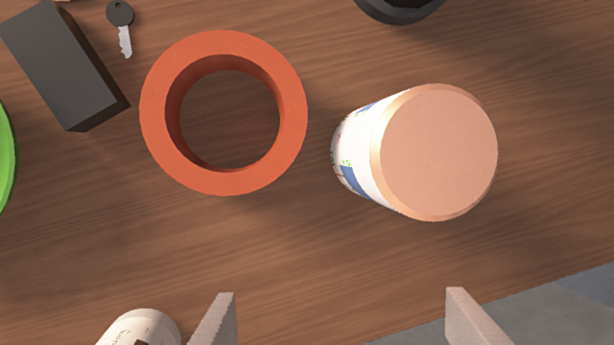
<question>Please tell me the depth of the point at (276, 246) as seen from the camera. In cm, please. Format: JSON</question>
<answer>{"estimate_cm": 30}</answer>
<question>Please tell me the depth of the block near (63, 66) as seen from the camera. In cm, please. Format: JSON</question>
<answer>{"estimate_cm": 24}</answer>
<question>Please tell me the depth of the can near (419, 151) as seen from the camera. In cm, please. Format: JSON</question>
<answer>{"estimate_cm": 19}</answer>
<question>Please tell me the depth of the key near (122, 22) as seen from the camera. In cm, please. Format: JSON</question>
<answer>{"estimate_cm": 27}</answer>
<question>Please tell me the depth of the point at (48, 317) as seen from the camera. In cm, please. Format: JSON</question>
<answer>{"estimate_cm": 28}</answer>
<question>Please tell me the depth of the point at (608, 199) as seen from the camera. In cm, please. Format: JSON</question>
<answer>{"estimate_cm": 34}</answer>
